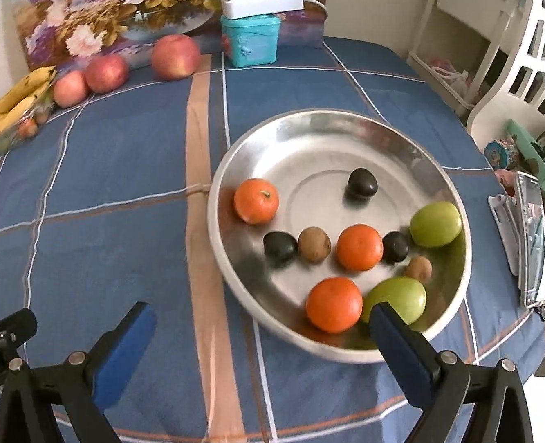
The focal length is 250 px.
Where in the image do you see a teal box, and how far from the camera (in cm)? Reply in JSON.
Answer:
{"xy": [250, 39], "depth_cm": 29.6}

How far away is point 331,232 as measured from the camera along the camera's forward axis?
0.690 feet

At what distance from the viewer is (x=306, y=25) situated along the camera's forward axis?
351mm

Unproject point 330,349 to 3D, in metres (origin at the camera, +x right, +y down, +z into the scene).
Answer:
(0.036, 0.078, 0.136)

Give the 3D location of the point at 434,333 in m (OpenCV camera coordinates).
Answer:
(0.118, 0.079, 0.139)

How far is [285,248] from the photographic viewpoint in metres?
0.18

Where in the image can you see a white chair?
[528,66]

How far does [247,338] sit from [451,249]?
0.19 meters

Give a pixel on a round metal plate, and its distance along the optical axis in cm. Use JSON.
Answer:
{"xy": [303, 127], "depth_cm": 24.0}

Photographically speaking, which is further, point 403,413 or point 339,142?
point 339,142

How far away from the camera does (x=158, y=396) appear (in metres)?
0.14

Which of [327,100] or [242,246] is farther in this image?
[327,100]

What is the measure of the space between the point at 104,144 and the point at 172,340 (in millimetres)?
247

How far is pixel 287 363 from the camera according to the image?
15.8 centimetres

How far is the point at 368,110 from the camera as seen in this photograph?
0.30 m

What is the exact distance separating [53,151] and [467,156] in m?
0.60

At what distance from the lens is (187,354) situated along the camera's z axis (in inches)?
6.16

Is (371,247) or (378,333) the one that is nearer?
(378,333)

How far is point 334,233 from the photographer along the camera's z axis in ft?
0.69

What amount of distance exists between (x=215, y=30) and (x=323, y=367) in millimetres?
491
